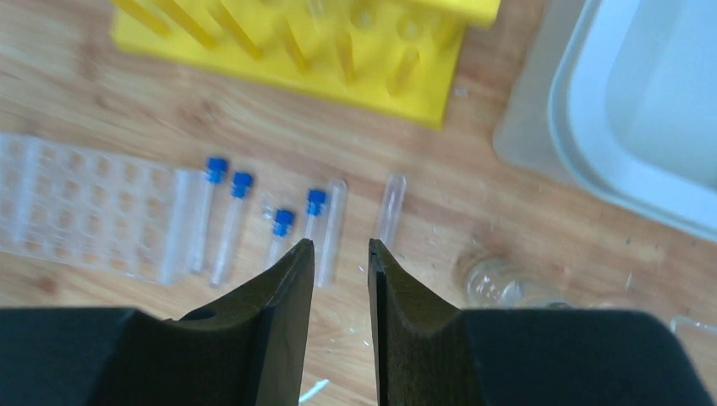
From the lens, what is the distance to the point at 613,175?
11.2cm

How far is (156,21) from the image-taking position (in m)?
0.235

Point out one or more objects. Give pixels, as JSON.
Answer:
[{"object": "glass vessel", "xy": [499, 283]}]

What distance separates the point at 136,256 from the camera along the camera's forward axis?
261mm

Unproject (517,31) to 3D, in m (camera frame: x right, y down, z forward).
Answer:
(0.113, -0.118, 0.251)

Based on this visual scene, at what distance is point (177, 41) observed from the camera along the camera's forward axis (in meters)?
0.244

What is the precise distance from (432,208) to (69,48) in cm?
28.3

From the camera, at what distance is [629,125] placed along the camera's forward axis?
0.250m

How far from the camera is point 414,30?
240 mm

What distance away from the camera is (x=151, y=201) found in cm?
25.9

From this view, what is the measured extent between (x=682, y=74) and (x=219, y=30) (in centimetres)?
31.7

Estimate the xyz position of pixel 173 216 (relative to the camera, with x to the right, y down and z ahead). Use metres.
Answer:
(-0.129, 0.012, 0.258)

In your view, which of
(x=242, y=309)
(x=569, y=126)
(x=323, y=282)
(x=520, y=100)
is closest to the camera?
(x=242, y=309)

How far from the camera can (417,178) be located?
257mm

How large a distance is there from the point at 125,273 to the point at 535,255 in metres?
0.297

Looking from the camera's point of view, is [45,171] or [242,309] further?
[45,171]

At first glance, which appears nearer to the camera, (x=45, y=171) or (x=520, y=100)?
(x=520, y=100)

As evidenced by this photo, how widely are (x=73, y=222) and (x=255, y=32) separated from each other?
0.189 metres
